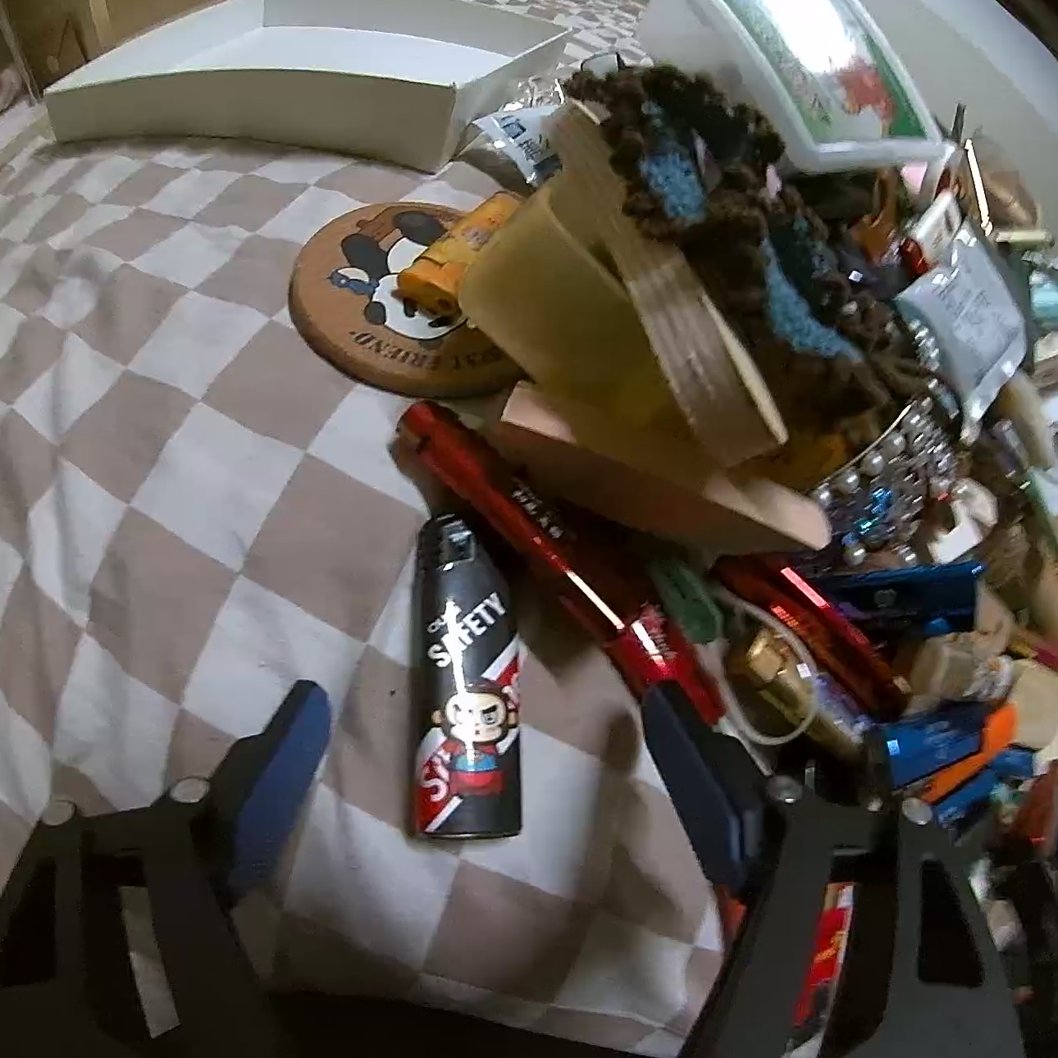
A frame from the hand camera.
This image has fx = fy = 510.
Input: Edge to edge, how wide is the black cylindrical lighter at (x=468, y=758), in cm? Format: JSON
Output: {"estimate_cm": 2.2}
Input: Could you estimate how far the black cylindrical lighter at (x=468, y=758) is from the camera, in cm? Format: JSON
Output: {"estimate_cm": 10.4}
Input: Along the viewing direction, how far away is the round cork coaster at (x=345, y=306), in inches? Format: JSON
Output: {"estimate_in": 5.6}
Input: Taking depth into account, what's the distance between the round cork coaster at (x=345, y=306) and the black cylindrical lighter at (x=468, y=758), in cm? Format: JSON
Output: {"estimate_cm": 13.6}
